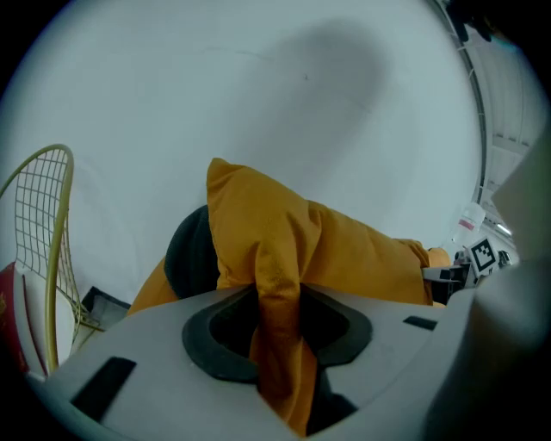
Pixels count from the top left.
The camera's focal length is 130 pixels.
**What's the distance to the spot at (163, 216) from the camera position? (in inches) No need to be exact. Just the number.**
8

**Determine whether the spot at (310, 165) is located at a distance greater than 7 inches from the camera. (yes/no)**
Yes.

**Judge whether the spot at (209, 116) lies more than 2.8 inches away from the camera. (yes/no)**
Yes.

